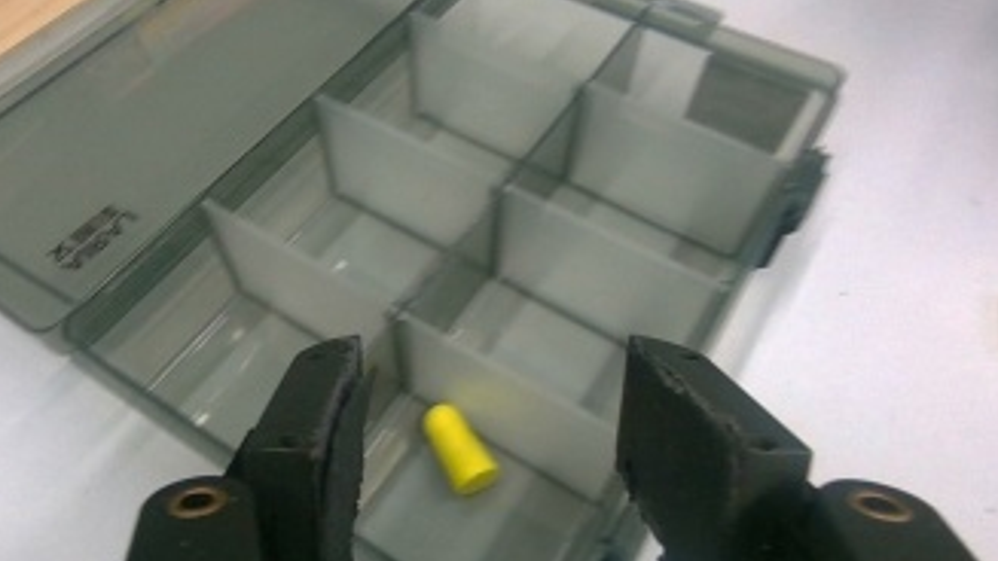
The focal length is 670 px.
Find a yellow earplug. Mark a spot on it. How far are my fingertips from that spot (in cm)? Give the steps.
Where the fingertips would meet: at (493, 391), depth ≈ 11.4 cm
Yellow earplug: at (465, 458), depth ≈ 17.1 cm
Forward = object depth - fingertip depth = 17.1 - 11.4 = 5.7 cm
Right of the fingertips ≈ -0.2 cm
Down from the fingertips ≈ 2.1 cm
Total distance = sqrt(forward^2 + right^2 + down^2) = sqrt(5.7^2 + (-0.2)^2 + 2.1^2) = 6.1 cm
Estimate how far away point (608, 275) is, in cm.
18.0
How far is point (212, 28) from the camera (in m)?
0.270
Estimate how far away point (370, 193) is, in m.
0.217
